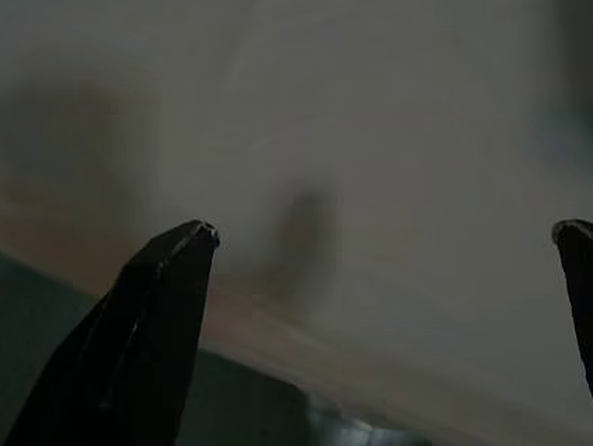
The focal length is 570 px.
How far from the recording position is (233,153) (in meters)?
0.217

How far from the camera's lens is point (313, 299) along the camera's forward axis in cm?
20.8

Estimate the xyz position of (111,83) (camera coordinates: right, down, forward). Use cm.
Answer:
(-7.1, -5.4, 22.5)

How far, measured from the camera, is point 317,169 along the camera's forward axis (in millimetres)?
215

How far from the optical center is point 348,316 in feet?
0.686

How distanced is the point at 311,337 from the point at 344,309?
0.051 ft

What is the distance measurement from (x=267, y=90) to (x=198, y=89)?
2.7 cm

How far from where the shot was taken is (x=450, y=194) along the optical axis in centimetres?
21.0

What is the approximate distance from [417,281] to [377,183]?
3.9cm

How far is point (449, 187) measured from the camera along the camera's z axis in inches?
8.32

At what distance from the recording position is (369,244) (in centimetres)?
20.8

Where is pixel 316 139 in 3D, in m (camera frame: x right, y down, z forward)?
(0.008, -0.032, 0.219)

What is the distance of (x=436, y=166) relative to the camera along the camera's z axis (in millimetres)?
214

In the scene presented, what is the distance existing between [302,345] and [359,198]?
5.7cm

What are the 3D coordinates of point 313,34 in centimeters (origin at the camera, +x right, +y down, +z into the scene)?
(0.7, -7.8, 23.3)

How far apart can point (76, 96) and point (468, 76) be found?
15.5 cm

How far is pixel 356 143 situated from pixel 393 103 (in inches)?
0.92

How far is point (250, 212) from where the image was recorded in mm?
212
